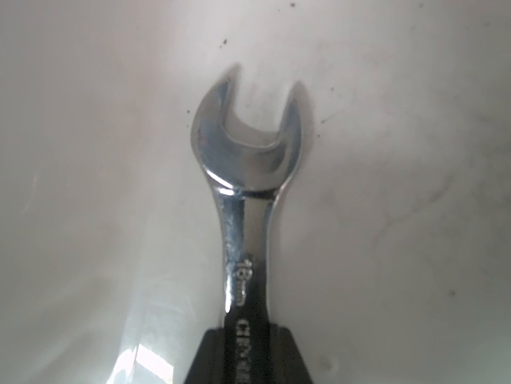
- gap fingertips the wrench @ (248, 184) (centimeters): 4.5
